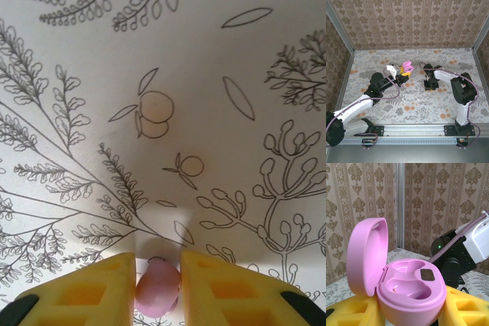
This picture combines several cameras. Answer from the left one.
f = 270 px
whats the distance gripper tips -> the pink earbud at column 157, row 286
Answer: I estimate 8 mm.
